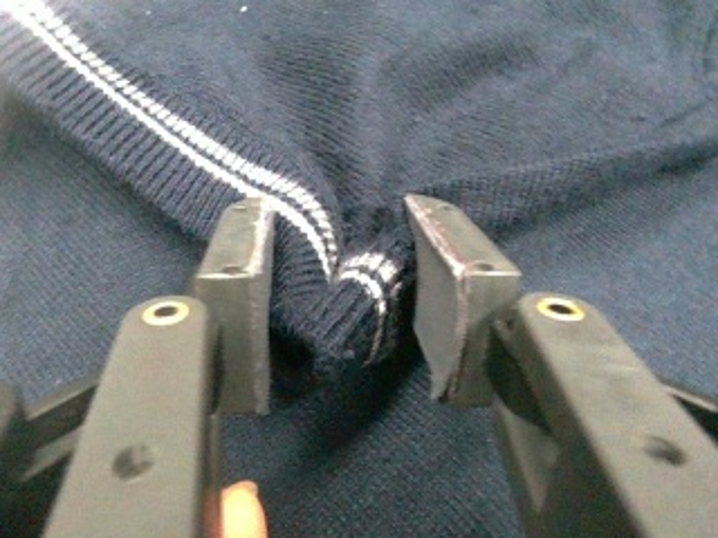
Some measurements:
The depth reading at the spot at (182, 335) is 2.7in.
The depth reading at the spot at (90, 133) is 4.6in.
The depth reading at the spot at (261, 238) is 3.7in.
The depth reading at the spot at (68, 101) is 4.6in.
